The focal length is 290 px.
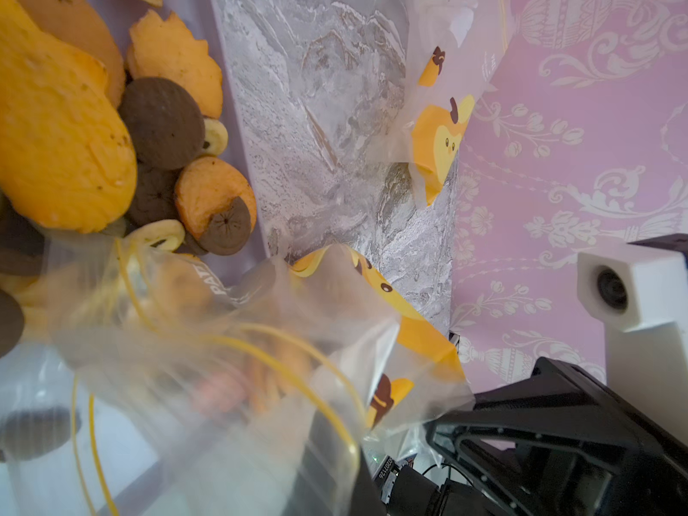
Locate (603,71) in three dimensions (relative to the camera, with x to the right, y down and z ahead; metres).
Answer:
(0.344, -0.233, 0.395)

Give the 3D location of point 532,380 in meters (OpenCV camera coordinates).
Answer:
(0.104, 0.064, 0.166)

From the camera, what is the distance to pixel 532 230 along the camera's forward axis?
50.3cm

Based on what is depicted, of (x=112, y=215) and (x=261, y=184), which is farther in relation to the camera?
(x=261, y=184)

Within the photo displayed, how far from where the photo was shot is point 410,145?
243 millimetres

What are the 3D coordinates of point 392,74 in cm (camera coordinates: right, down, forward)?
(4.7, -16.7, 28.0)

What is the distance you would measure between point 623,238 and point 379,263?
1.276ft

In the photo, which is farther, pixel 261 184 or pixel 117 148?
pixel 261 184

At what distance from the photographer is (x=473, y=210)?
54.8cm

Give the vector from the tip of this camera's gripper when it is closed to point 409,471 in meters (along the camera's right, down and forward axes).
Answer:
(0.096, 0.236, 0.326)

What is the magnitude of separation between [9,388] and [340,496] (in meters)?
0.121

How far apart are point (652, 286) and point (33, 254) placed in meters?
0.222

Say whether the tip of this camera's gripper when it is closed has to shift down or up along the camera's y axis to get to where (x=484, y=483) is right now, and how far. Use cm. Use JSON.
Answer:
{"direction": "down", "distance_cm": 5.5}

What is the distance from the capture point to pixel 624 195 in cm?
42.3

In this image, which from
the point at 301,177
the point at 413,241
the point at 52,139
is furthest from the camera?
the point at 413,241

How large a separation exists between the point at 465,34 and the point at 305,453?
0.319 meters

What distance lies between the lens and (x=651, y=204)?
0.410m

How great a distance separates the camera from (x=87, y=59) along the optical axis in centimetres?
7.7

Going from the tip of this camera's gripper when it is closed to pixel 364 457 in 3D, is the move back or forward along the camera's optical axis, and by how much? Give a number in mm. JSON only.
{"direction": "back", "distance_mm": 26}

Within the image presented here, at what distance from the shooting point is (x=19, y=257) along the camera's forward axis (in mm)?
82

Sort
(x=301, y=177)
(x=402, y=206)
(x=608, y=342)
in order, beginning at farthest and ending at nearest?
(x=402, y=206) → (x=301, y=177) → (x=608, y=342)

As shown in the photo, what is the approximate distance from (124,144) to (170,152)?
26 millimetres

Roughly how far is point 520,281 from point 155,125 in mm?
591

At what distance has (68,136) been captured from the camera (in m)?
0.076

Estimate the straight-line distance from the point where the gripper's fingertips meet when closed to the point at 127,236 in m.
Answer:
0.098

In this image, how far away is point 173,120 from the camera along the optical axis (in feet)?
0.360

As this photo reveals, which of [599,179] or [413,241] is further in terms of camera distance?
[599,179]
